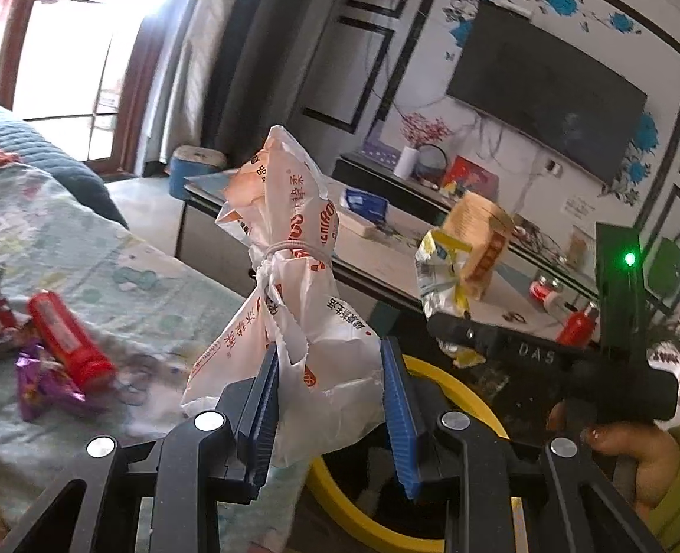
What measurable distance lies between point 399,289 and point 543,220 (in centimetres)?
178.9

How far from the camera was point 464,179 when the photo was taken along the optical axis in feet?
7.227

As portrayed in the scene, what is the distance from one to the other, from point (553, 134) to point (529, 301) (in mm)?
1377

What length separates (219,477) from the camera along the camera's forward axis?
62 millimetres

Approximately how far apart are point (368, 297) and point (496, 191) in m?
1.721

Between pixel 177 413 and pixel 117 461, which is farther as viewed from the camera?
pixel 177 413

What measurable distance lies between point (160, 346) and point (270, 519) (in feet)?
0.521

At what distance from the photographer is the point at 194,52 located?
5.044 ft

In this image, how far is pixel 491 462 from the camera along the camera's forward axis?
61 mm

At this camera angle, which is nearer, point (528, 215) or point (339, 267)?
point (339, 267)

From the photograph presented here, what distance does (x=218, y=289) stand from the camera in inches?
14.01

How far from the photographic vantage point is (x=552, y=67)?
66.92 inches

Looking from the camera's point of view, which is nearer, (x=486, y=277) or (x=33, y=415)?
(x=33, y=415)

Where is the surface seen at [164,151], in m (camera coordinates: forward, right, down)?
(1.809, -0.994, -0.707)

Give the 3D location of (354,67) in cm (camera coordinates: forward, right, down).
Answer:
(223.0, 11.0, -144.9)

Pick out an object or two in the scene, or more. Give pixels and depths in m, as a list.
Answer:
- patterned bed cover (33, 258): 0.269 m
- purple wrapper (45, 388): 0.156 m
- red tube (69, 338): 0.198 m
- TV (547, 93): 1.776 m

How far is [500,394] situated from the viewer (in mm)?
866

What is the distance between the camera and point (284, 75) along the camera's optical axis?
2.059m
